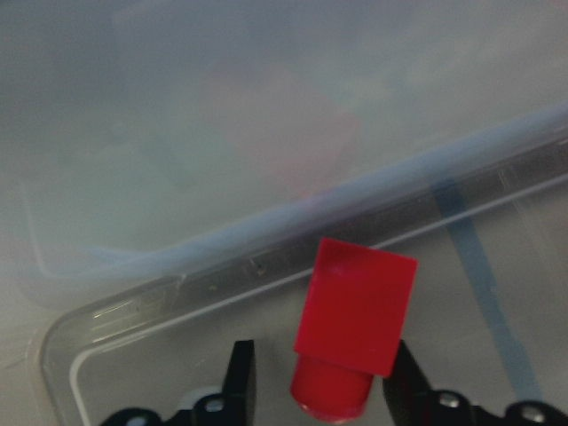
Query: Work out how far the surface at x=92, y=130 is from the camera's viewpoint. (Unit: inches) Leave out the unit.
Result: 7.0
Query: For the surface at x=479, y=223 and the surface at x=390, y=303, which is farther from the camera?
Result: surface at x=479, y=223
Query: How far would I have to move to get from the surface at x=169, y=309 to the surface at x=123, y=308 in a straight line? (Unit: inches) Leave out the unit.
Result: 0.8
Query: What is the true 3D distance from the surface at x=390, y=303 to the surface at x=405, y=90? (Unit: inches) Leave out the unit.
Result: 3.6
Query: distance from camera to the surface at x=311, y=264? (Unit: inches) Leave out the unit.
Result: 6.5
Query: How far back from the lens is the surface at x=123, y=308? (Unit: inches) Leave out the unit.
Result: 6.6
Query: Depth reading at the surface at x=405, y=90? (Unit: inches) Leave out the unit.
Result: 6.7
